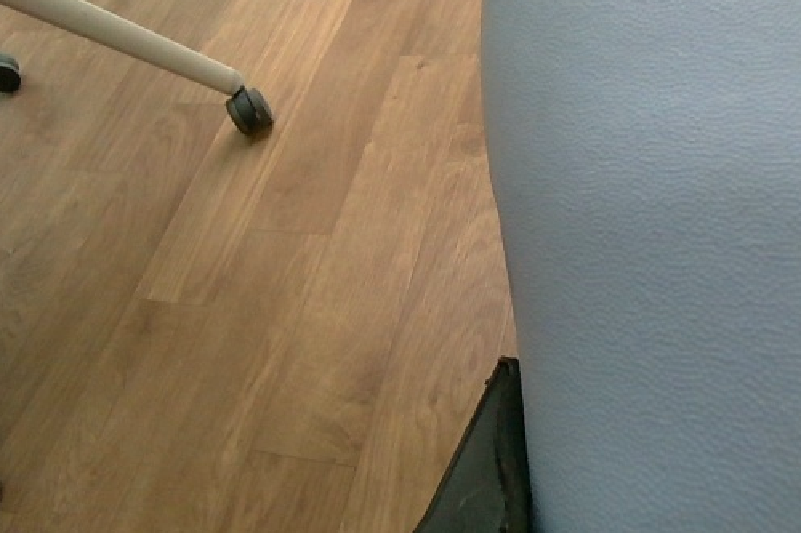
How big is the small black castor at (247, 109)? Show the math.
True size: about 5.4 cm
Endpoints: (237, 91), (260, 130)
Size in the image = sqrt((260 - 237)^2 + (130 - 91)^2) = 45 px
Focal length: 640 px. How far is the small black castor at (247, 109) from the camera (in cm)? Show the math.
Depth = focal length * true size / size in the image = 640 * 5.4 / 45 = 76.8 cm
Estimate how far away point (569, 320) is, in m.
0.07
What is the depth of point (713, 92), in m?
0.06
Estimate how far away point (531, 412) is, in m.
0.08
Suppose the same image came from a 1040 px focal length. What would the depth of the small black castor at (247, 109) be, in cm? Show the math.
Depth = focal length * true size / size in the image = 1040 * 5.4 / 45 = 124.8 cm
